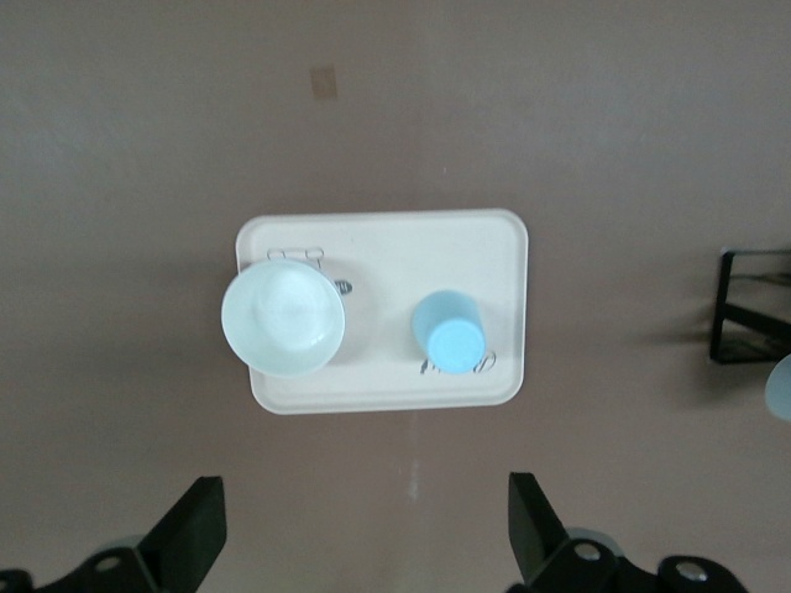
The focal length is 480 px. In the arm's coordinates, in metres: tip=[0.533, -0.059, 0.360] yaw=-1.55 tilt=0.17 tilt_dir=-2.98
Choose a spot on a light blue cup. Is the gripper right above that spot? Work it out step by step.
Light blue cup: at (446, 320)
Going straight down, the gripper lands at: (380, 273)
Gap right in the image: about 0.061 m
Gap up in the image: about -0.029 m
Image right, in the arm's axes = (cos(yaw), sin(yaw)) = (cos(-1.55), sin(-1.55)) = (0.021, -1.000)
Image up, in the arm's axes = (-sin(yaw), cos(yaw)) = (1.000, 0.021)
Move = gap right * image right + gap up * image up = 0.061 * (0.021, -1.000) + (-0.029) * (1.000, 0.021) = (-0.028, -0.062) m
New position = tip + move = (0.533, -0.059) + (-0.028, -0.062) = (0.505, -0.121) m
Length of the move = sqrt((-0.028)^2 + (-0.062)^2) = 0.068 m
Lined up (within 0.02 m)? 0.068 >= 0.02, so no
